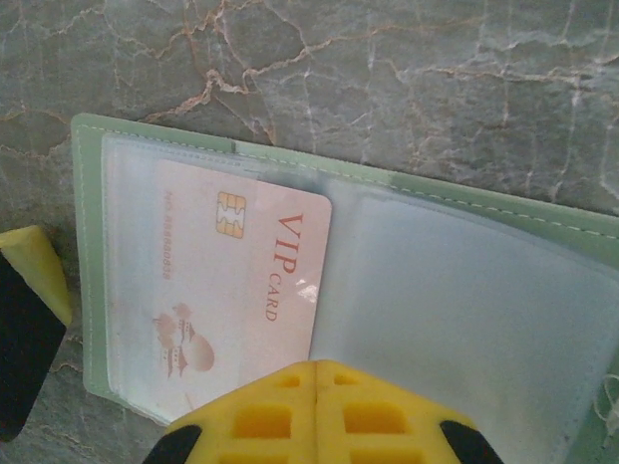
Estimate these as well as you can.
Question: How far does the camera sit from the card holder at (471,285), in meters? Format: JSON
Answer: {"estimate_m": 0.088}

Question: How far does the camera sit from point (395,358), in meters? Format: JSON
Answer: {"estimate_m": 0.101}

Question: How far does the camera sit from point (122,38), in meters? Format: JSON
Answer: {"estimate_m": 0.119}

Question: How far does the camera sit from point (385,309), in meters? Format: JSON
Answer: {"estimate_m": 0.099}

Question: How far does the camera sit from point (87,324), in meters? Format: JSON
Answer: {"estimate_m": 0.158}

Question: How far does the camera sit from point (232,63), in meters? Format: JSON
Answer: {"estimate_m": 0.104}

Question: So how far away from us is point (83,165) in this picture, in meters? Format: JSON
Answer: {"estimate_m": 0.139}

